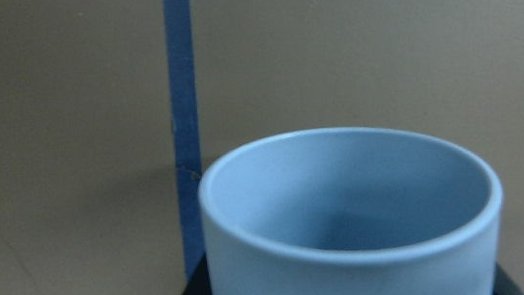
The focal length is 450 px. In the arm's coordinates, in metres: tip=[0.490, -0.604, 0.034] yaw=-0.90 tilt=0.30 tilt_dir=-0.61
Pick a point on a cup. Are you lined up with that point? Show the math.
Cup: pixel (340, 227)
Where the gripper would land: (340, 259)
Gap right in the picture: about 0.001 m
Gap up in the picture: about 0.011 m
Picture right, in the arm's axes = (cos(yaw), sin(yaw)) = (cos(-0.90), sin(-0.90)) = (0.622, -0.783)
Picture up, in the arm's axes = (-sin(yaw), cos(yaw)) = (0.783, 0.622)
Move = gap right * picture right + gap up * picture up = 0.001 * (0.622, -0.783) + 0.011 * (0.783, 0.622) = (0.009, 0.006) m
New position = tip + move = (0.490, -0.604) + (0.009, 0.006) = (0.499, -0.598) m
Length of the move = sqrt(0.009^2 + 0.006^2) = 0.011 m
Lined up (within 0.02 m)? 0.011 < 0.02, so yes
